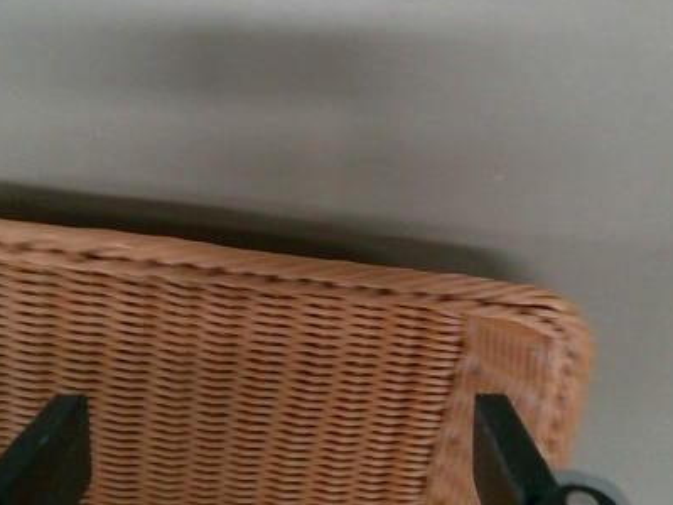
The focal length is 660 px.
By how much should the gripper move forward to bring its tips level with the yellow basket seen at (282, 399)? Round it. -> 0.16 meters
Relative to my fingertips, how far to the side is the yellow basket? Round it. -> 0.01 meters to the left
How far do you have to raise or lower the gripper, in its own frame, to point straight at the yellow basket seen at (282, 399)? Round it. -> 0.07 meters down
